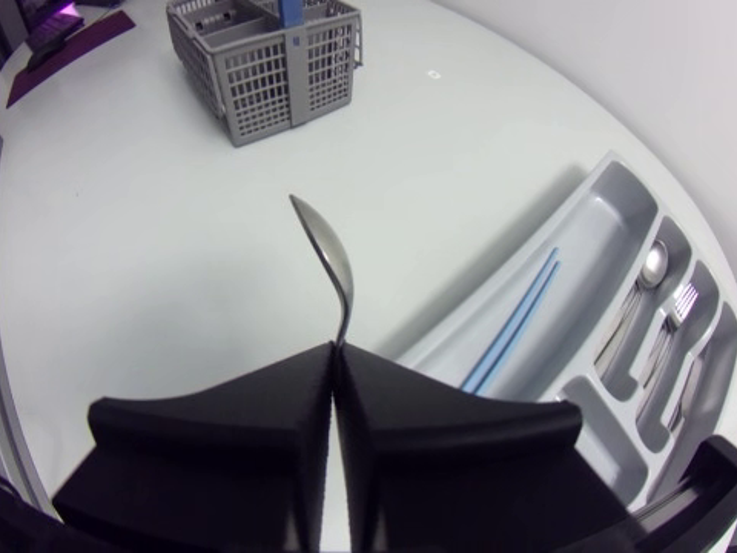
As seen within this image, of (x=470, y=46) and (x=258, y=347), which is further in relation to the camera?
(x=470, y=46)

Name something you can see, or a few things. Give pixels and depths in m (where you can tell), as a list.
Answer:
- spoon (326,254)
- organizer (585,217): 0.324 m

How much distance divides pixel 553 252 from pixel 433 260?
0.400ft

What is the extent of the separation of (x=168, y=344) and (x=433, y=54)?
508 mm

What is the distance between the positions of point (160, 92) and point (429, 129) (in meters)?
0.356

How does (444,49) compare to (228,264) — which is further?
(444,49)

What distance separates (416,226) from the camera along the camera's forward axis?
11.69 inches

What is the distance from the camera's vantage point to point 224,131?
32.7 cm

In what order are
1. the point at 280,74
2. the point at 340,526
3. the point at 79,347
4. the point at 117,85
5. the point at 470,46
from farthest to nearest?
the point at 470,46 → the point at 117,85 → the point at 280,74 → the point at 79,347 → the point at 340,526

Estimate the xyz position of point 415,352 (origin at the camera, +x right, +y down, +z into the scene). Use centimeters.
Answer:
(2.9, 4.7, 21.1)

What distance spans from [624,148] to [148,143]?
0.654m

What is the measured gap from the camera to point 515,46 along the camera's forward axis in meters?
0.503

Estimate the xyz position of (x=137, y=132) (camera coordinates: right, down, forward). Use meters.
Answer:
(-0.274, -0.170, 0.324)

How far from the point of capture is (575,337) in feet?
0.786

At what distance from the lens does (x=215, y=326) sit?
0.791 ft

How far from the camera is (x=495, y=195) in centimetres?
32.3

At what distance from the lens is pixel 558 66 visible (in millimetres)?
484

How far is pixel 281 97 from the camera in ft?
0.969
